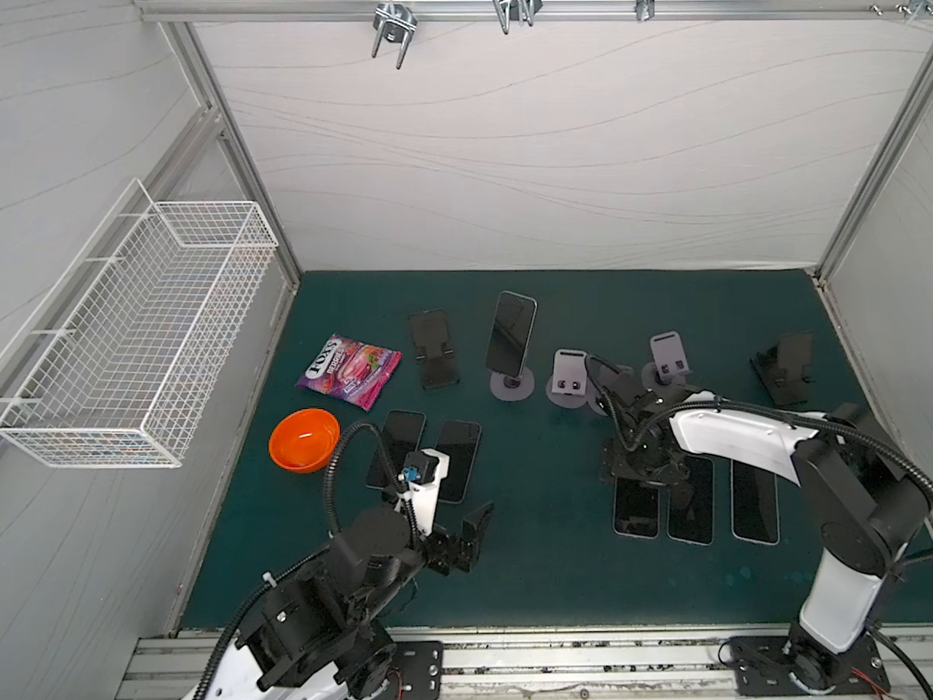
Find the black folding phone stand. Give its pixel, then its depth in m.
(438, 348), 1.044 m
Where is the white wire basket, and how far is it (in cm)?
(138, 333), 72.4 cm
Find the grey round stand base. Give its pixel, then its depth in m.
(506, 387), 1.054 m
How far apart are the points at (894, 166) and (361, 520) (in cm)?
108.7
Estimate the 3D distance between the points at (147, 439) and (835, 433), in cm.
67.8
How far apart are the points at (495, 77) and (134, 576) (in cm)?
91.8
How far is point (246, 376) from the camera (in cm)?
110.2
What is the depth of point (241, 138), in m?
1.00
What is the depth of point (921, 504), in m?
0.51
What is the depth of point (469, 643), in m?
0.79
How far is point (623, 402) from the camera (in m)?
0.76
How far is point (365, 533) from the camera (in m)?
0.55
